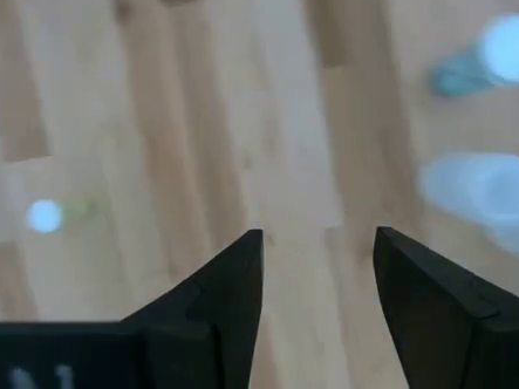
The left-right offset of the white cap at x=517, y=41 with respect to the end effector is 8.3 cm right.
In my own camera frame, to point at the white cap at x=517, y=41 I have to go up.
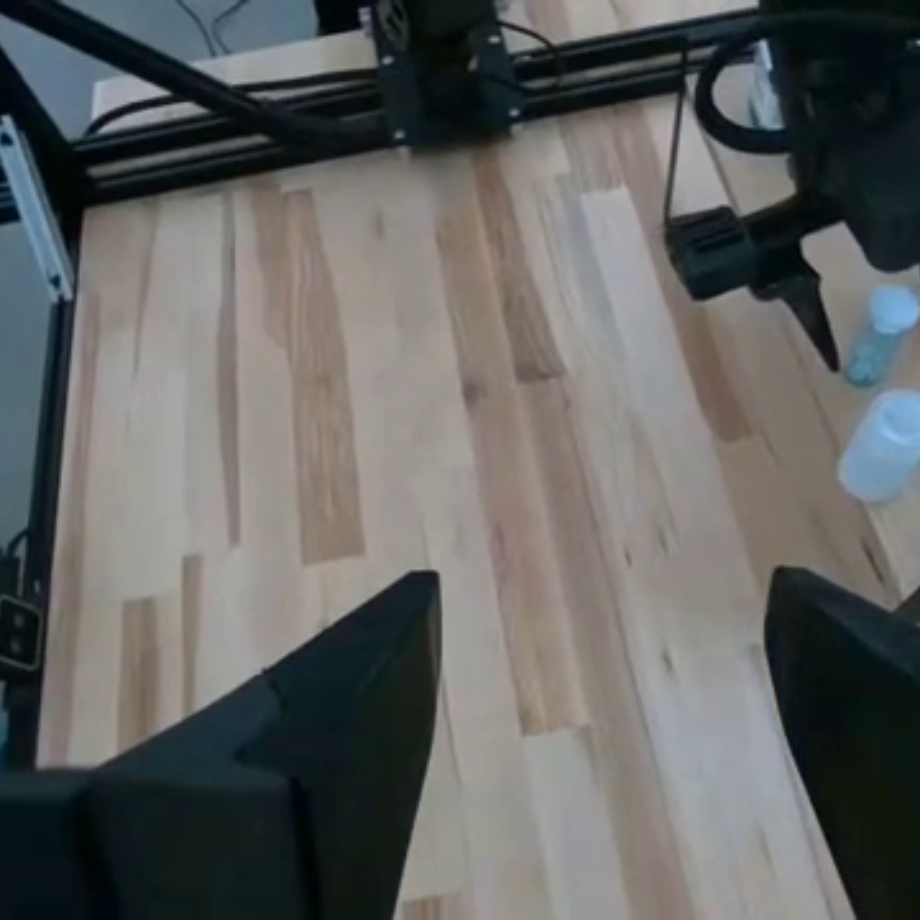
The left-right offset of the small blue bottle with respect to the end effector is 17.0 cm right.
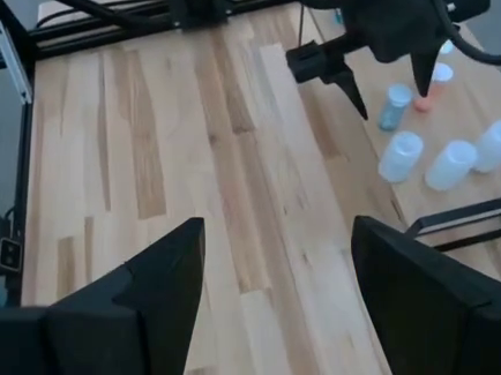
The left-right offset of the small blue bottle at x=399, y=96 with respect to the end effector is 15.9 cm right.
